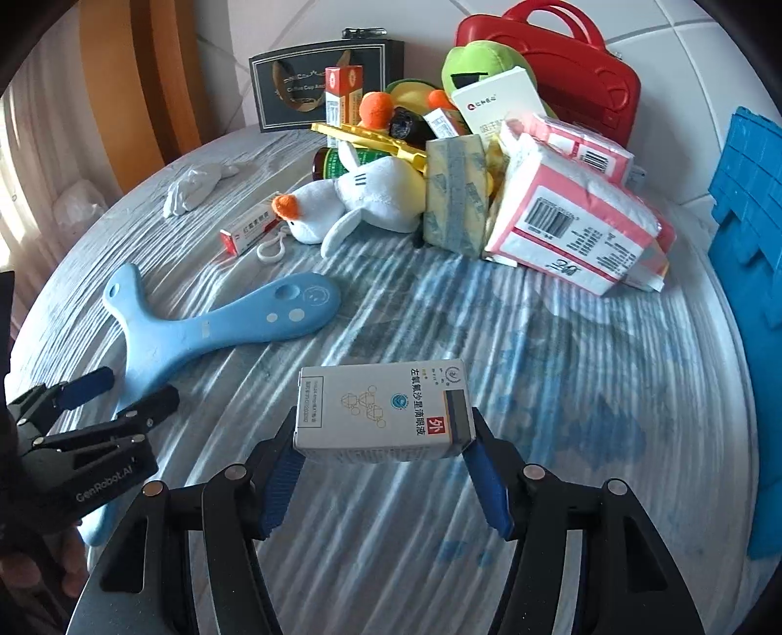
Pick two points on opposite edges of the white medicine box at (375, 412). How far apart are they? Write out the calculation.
Real size ≈ 5.8 cm
Endpoints: (297, 417), (470, 408)
Size in the image = √((470 − 297)² + (417 − 408)²) = 173 px
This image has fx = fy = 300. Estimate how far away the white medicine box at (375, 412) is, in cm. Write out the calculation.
Distance from the camera = focal length × real size / size in the image = 300 × 5.8 / 173 = 10.1 cm
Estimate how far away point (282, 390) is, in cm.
16.7
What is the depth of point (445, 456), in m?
0.099
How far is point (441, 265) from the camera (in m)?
0.228
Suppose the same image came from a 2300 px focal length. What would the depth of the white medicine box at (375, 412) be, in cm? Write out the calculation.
Distance from the camera = focal length × real size / size in the image = 2300 × 5.8 / 173 = 77.1 cm
